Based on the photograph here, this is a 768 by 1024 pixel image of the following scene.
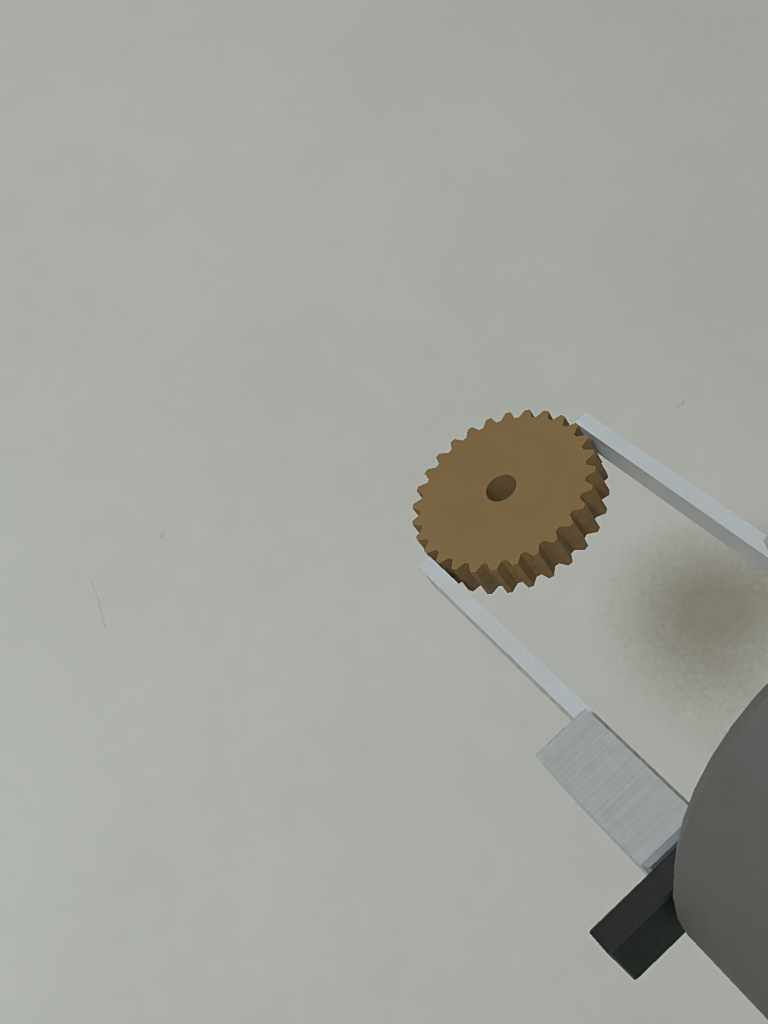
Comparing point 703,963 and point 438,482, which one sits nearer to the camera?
point 438,482

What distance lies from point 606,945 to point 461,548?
0.337ft

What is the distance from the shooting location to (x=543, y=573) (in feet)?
0.987

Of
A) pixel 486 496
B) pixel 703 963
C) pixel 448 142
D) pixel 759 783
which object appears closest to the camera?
pixel 759 783

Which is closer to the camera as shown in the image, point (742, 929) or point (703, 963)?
point (742, 929)

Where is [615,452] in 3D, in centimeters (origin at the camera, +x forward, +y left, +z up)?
(30.2, -5.3, 1.4)

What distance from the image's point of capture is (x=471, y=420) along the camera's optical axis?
1.612 feet

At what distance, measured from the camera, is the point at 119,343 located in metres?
0.487

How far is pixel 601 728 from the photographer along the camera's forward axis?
255 millimetres

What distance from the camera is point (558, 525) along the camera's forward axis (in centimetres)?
29.6

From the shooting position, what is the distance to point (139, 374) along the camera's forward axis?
48.4cm

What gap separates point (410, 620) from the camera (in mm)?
468

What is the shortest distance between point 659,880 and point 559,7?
0.416 metres

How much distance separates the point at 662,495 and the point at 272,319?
23.5cm

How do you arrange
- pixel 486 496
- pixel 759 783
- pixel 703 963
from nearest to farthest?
pixel 759 783 → pixel 486 496 → pixel 703 963

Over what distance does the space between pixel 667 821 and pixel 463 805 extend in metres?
0.220

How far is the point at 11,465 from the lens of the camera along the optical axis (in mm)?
470

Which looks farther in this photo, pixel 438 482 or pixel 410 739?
pixel 410 739

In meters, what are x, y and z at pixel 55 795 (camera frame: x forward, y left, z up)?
(0.440, 0.110, -0.095)

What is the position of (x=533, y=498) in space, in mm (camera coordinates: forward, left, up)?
(305, -35, 3)

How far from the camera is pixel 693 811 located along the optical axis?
0.214 m

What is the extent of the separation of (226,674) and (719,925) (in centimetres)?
26.7

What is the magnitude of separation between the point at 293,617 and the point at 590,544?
112 millimetres
